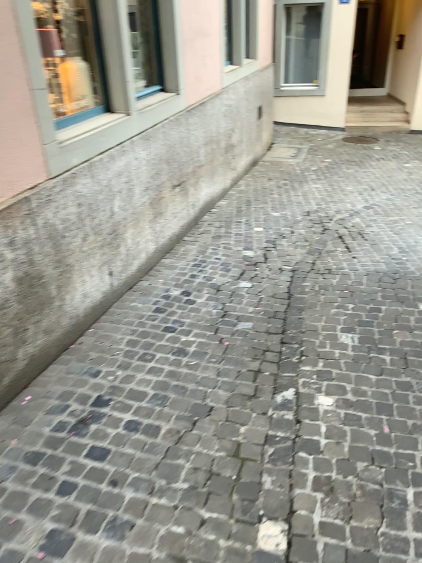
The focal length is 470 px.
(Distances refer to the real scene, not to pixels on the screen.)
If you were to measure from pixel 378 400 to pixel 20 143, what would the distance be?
2.15 meters

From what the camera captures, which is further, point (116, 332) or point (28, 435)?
point (116, 332)

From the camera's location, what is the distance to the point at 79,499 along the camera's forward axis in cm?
178

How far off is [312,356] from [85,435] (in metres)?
1.33

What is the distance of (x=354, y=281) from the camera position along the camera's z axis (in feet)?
11.9

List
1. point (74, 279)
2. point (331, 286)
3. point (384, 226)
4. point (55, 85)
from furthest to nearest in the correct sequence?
point (384, 226) > point (331, 286) > point (55, 85) > point (74, 279)

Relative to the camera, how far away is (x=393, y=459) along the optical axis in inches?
77.2

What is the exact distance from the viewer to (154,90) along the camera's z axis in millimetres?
4199

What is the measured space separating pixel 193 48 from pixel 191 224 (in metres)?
1.62

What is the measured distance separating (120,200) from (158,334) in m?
1.00

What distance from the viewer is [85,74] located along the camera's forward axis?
3.19 meters

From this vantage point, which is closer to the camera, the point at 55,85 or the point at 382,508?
the point at 382,508

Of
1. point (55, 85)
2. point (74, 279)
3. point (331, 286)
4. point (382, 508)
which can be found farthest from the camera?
point (331, 286)

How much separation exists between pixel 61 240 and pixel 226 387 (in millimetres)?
1217

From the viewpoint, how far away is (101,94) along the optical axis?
10.7 ft

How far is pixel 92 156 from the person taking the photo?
9.43 ft

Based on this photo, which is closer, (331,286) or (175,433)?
(175,433)

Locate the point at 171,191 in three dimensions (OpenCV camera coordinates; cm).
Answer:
(-35, -76, 419)

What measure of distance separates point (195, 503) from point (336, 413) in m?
0.84

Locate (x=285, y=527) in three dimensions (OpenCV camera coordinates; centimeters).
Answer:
(27, 92, 169)

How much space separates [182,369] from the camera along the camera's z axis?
258 centimetres

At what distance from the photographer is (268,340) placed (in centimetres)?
287

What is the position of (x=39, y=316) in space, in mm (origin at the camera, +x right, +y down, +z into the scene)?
(-904, 219, 2467)
